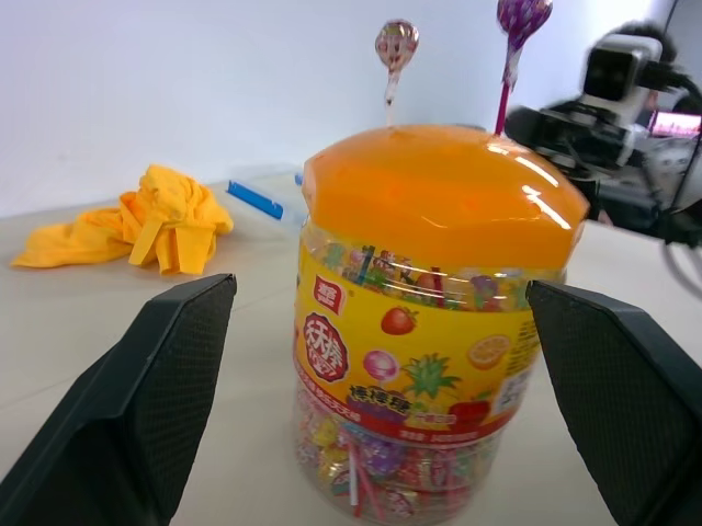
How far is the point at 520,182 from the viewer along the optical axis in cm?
15.6

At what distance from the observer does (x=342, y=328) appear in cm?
17.5

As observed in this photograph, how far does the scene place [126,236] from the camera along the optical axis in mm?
479

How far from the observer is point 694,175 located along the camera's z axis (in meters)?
0.321

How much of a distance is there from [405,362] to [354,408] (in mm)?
36

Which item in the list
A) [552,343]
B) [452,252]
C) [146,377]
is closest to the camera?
[146,377]

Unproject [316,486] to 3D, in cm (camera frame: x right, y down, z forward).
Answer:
(-1.9, 12.5, 24.3)

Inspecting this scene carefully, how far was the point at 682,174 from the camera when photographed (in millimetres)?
323

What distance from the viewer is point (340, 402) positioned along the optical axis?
0.627ft

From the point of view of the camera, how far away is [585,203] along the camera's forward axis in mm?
168

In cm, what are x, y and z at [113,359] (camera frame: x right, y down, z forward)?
(-3.5, 1.4, 6.3)

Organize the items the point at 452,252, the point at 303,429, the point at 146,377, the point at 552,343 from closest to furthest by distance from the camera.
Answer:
the point at 146,377 → the point at 552,343 → the point at 452,252 → the point at 303,429

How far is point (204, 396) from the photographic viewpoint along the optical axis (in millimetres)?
81

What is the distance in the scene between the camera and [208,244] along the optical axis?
1.578 feet

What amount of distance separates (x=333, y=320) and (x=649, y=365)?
12.6cm

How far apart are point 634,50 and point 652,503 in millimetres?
328

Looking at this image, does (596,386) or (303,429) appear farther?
(303,429)

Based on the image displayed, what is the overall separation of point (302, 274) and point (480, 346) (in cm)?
8.2

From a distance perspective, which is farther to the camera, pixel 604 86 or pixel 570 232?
pixel 604 86

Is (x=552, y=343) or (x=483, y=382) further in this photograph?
(x=483, y=382)

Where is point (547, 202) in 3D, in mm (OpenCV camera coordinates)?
(70, -22, 153)

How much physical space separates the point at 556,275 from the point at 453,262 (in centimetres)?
4.2
